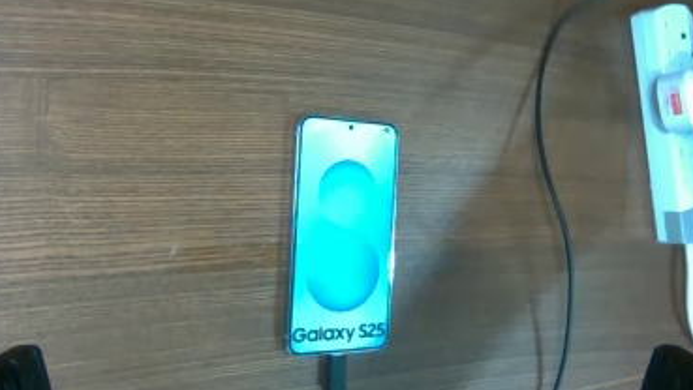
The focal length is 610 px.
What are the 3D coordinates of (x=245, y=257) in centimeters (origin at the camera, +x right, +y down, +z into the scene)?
(-6.0, 3.7, 36.3)

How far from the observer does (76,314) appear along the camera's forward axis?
0.321 metres

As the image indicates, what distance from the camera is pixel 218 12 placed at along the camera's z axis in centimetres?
35.1

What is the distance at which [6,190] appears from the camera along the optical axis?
0.304 m

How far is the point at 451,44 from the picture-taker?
429mm

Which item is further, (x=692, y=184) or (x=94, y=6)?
(x=692, y=184)

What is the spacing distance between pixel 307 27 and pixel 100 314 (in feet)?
0.673

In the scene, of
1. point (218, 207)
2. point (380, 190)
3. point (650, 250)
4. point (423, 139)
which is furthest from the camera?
point (650, 250)

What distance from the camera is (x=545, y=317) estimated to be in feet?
1.567

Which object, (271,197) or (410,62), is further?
(410,62)

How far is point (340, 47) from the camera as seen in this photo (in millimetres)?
388

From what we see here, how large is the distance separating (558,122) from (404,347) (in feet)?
0.706

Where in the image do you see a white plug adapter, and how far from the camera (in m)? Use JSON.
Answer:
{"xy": [692, 98], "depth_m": 0.471}

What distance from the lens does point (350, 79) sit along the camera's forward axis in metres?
0.392

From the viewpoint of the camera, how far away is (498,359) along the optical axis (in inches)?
18.00

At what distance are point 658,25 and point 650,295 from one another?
0.234m

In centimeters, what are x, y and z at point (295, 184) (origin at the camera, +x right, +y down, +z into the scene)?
(-3.1, -0.7, 37.2)

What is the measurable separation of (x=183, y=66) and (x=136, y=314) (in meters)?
0.140
